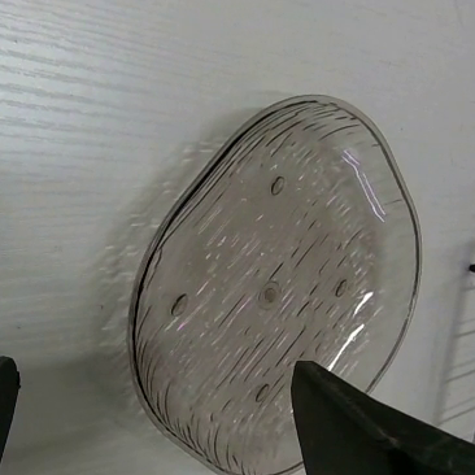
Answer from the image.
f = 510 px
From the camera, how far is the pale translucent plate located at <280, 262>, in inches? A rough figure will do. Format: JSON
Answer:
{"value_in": 9}
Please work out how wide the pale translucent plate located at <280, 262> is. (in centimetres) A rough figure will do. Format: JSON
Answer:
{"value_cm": 16}
